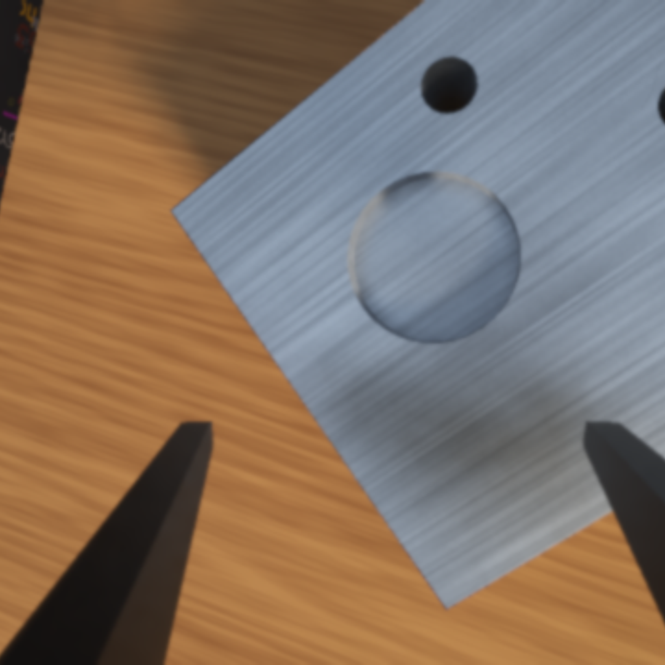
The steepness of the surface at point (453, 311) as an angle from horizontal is 0°.
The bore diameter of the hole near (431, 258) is 4 centimetres.
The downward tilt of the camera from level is 78°.
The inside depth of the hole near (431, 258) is 1 centimetre.
